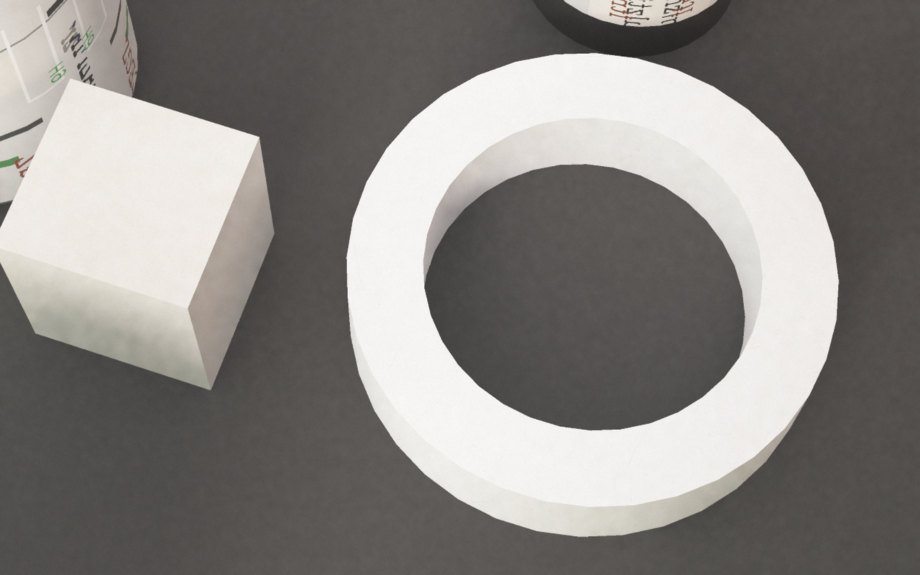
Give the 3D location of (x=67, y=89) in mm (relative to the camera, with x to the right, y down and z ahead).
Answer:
(-84, -43, 413)

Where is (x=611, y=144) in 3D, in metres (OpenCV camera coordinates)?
(0.036, -0.034, 0.455)

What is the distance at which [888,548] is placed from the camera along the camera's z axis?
1.412 feet

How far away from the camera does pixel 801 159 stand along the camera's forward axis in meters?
0.47

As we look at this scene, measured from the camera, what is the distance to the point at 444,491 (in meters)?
0.43

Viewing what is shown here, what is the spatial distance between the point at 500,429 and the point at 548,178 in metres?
0.08

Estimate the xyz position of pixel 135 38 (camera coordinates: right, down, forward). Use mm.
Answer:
(-80, -62, 476)

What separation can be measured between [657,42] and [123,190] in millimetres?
143

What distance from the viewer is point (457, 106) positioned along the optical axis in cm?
44.4

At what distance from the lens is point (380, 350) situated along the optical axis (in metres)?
0.42

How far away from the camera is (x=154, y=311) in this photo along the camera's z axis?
40.3 centimetres

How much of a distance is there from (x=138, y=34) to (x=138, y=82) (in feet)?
0.04

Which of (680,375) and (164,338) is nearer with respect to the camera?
(164,338)

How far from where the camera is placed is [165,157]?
408mm

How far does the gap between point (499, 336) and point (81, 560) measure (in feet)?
0.35

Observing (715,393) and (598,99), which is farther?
(598,99)

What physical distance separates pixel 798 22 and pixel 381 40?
4.13 inches

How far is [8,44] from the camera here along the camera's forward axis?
39.5 cm

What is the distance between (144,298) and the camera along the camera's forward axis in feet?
1.30

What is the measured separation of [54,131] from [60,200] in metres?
0.02
